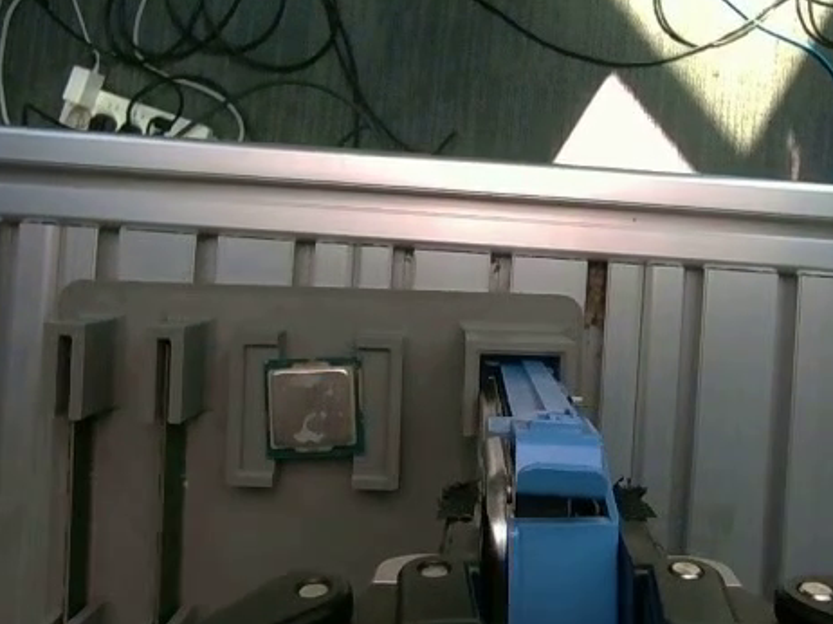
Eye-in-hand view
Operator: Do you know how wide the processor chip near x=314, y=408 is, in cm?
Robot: 3.5cm
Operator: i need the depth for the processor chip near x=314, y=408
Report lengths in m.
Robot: 0.268m
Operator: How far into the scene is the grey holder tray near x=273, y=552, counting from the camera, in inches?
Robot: 10.9in
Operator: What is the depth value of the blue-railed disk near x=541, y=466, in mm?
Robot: 132mm
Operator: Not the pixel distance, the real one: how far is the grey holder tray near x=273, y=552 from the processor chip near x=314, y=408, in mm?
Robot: 63mm
